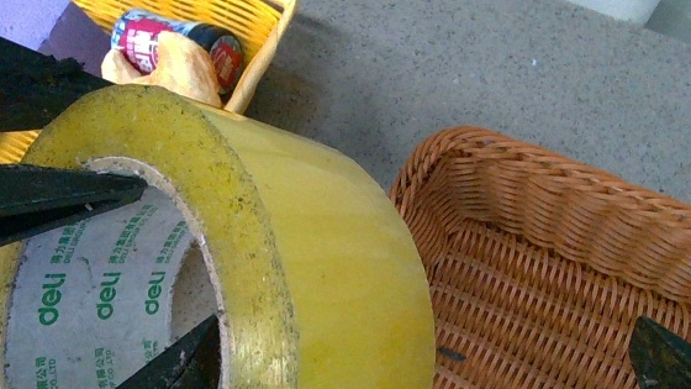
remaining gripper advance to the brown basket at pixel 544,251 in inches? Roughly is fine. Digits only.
7
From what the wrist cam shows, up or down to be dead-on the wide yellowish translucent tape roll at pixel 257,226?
up
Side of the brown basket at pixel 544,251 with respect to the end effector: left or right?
right
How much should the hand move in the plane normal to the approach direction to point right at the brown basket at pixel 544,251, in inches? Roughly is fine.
right: 4; down: 4
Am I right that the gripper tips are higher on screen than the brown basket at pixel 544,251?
no
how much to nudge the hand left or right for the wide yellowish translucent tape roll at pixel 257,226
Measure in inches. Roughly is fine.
left: 1
